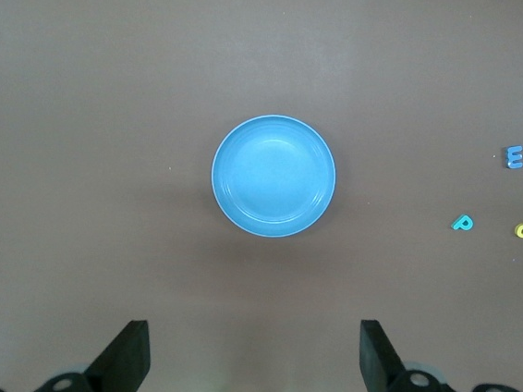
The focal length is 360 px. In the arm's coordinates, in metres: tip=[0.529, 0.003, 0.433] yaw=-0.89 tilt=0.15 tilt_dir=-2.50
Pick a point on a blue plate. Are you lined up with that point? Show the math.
Blue plate: pixel (273, 165)
Going straight down, the gripper lands at: (273, 168)
Gap right in the image ≈ 0.001 m
Gap up in the image ≈ 0.003 m
Image right, in the arm's axes = (cos(yaw), sin(yaw)) = (cos(-0.89), sin(-0.89)) = (0.629, -0.777)
Image up, in the arm's axes = (-sin(yaw), cos(yaw)) = (0.777, 0.629)
Move = gap right × image right + gap up × image up = 0.001 × (0.629, -0.777) + 0.003 × (0.777, 0.629) = (0.003, 0.001) m
New position = tip + move = (0.529, 0.003) + (0.003, 0.001) = (0.532, 0.004) m
Length of the move = √(0.003² + 0.001²) = 0.003 m
Lined up (within 0.02 m)? 0.003 < 0.02, so yes
